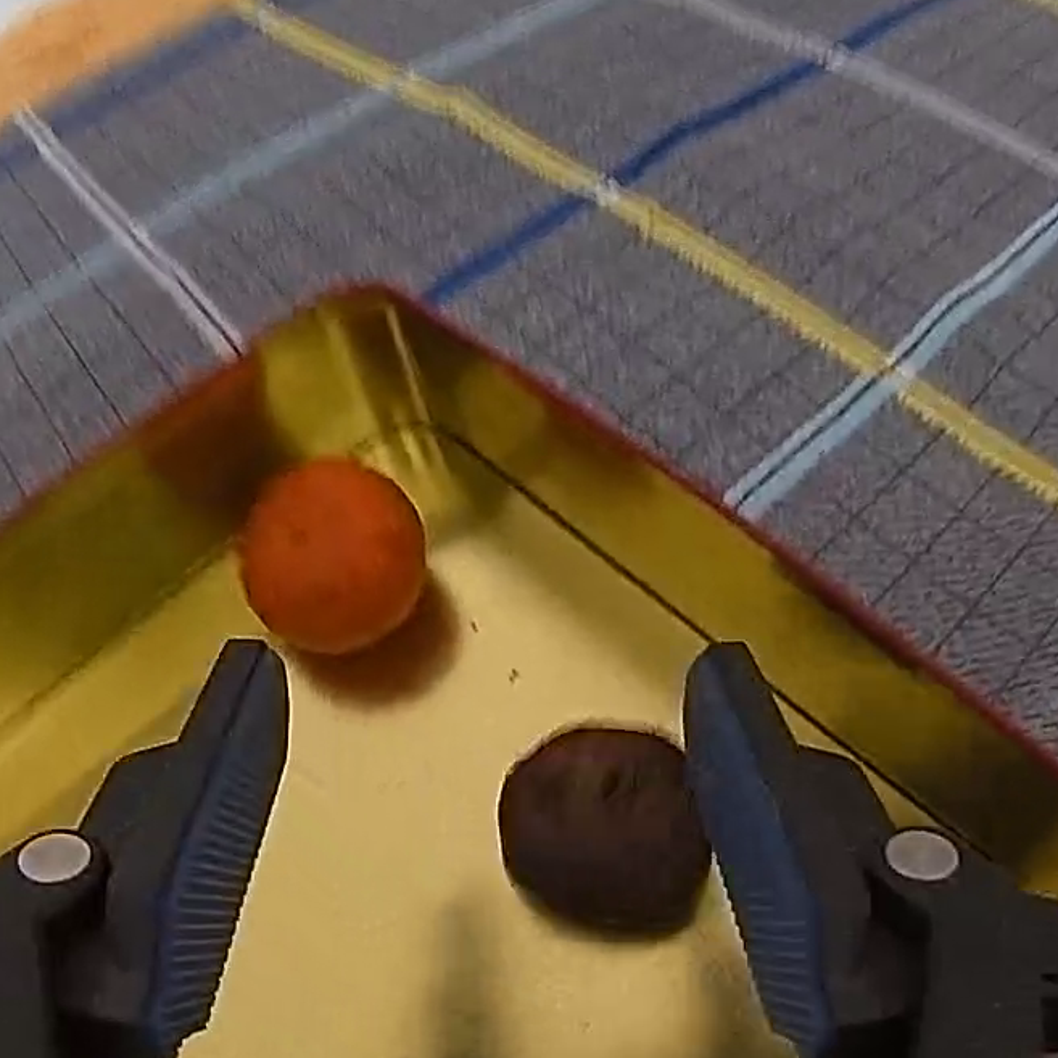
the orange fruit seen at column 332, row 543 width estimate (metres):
0.035
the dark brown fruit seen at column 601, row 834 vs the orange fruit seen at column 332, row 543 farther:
orange fruit
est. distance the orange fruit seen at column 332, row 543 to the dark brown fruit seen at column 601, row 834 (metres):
0.071
